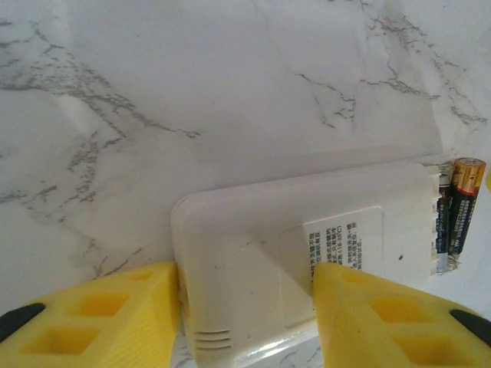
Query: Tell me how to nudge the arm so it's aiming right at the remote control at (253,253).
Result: The move is 2 mm to the right and 14 mm up.
